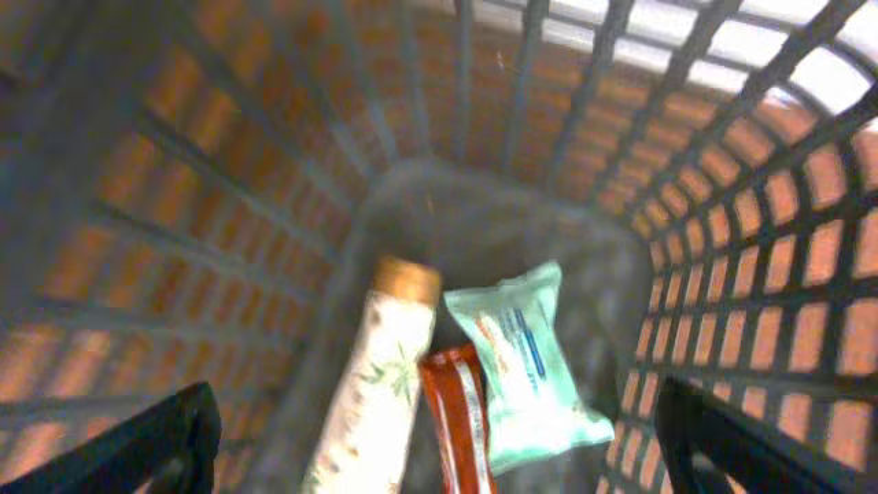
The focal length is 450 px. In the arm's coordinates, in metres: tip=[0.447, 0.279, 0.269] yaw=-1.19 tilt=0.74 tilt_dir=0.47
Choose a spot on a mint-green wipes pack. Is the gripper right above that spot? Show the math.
Mint-green wipes pack: at (528, 364)
Going straight down, the gripper lands at: (462, 386)
Error right in the image ≈ 0.045 m
Error up in the image ≈ 0.014 m
Image right, in the arm's axes = (cos(yaw), sin(yaw)) = (cos(-1.19), sin(-1.19)) = (0.372, -0.928)
Image up, in the arm's axes = (-sin(yaw), cos(yaw)) = (0.928, 0.372)
Move = error right × image right + error up × image up = 0.045 × (0.372, -0.928) + 0.014 × (0.928, 0.372) = (0.030, -0.037) m
Target = tip + move = (0.447, 0.279) + (0.030, -0.037) = (0.477, 0.242) m
Distance to move = √(0.030² + (-0.037)²) = 0.048 m
Lined up (within 0.02 m)? 0.048 ≥ 0.02, so no
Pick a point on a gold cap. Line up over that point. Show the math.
Gold cap: at (408, 280)
Going straight down, the gripper lands at: (462, 386)
Error right in the image ≈ -0.038 m
Error up in the image ≈ 0.070 m
Image right, in the arm's axes = (cos(yaw), sin(yaw)) = (cos(-1.19), sin(-1.19)) = (0.372, -0.928)
Image up, in the arm's axes = (-sin(yaw), cos(yaw)) = (0.928, 0.372)
Move = error right × image right + error up × image up = -0.038 × (0.372, -0.928) + 0.070 × (0.928, 0.372) = (0.051, 0.061) m
Target = tip + move = (0.447, 0.279) + (0.051, 0.061) = (0.498, 0.340) m
Distance to move = √(0.051² + 0.061²) = 0.080 m
Already lined up (within 0.02 m)? 0.080 ≥ 0.02, so no
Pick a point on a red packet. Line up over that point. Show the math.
Red packet: at (460, 410)
Going straight down, the gripper lands at: (462, 386)
Error right in the image ≈ -0.001 m
Error up in the image ≈ -0.017 m
Image right, in the arm's axes = (cos(yaw), sin(yaw)) = (cos(-1.19), sin(-1.19)) = (0.372, -0.928)
Image up, in the arm's axes = (-sin(yaw), cos(yaw)) = (0.928, 0.372)
Move = error right × image right + error up × image up = -0.001 × (0.372, -0.928) + (-0.017) × (0.928, 0.372) = (-0.016, -0.005) m
Target = tip + move = (0.447, 0.279) + (-0.016, -0.005) = (0.431, 0.274) m
Distance to move = √((-0.016)² + (-0.005)²) = 0.017 m
Already lined up (within 0.02 m)? 0.017 < 0.02, so yes
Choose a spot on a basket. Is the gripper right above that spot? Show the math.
Basket: at (206, 206)
Going straight down, the gripper lands at: (462, 386)
Error right in the image ≈ -0.113 m
Error up in the image ≈ 0.080 m
Image right, in the arm's axes = (cos(yaw), sin(yaw)) = (cos(-1.19), sin(-1.19)) = (0.372, -0.928)
Image up, in the arm's axes = (-sin(yaw), cos(yaw)) = (0.928, 0.372)
Move = error right × image right + error up × image up = -0.113 × (0.372, -0.928) + 0.080 × (0.928, 0.372) = (0.032, 0.135) m
Target = tip + move = (0.447, 0.279) + (0.032, 0.135) = (0.479, 0.414) m
Distance to move = √(0.032² + 0.135²) = 0.139 m
Lined up (within 0.02 m)? 0.139 ≥ 0.02, so no
